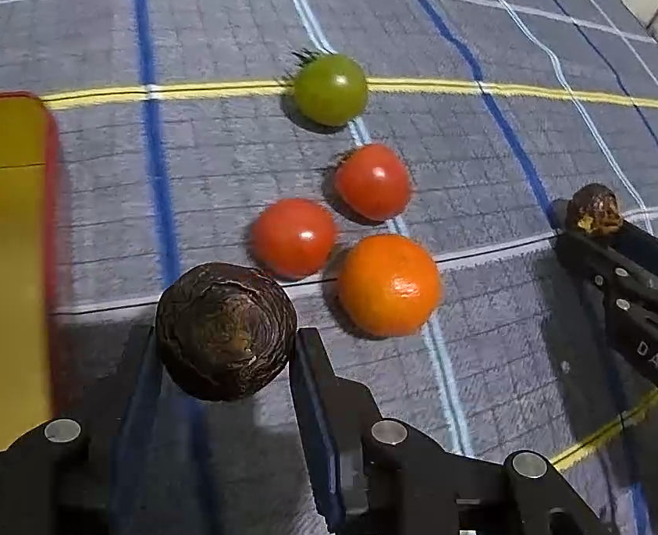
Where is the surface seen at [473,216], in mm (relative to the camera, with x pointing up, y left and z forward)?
(24, -75, 239)

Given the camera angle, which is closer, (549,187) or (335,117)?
(335,117)

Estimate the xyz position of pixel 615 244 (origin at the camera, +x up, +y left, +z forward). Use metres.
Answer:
(0.007, -0.164, 0.237)

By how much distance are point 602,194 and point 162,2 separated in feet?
0.92

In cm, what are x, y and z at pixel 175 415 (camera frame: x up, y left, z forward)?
(-5.4, 5.2, 15.9)

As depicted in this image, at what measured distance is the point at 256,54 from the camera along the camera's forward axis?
0.24 meters

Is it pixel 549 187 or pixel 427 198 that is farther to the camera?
pixel 549 187

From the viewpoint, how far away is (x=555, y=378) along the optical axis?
214mm

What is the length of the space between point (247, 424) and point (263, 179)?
4.22 inches

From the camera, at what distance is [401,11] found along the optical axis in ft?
1.00

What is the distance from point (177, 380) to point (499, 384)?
14.7 centimetres

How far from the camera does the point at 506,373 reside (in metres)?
0.21

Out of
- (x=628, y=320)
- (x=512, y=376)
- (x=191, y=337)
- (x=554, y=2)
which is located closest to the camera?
(x=191, y=337)

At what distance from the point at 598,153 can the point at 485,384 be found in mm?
209

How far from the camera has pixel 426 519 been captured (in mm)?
62

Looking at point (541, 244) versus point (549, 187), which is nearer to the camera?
point (541, 244)

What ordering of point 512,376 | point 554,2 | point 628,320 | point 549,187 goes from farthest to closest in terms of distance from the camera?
point 554,2
point 549,187
point 512,376
point 628,320

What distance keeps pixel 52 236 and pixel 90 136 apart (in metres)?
0.09

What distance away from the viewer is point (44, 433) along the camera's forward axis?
0.07 metres

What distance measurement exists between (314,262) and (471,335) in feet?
0.27

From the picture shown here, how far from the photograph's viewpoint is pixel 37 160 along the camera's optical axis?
0.17 metres

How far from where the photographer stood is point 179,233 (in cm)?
18.8

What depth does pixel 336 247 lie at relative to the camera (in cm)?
20.7
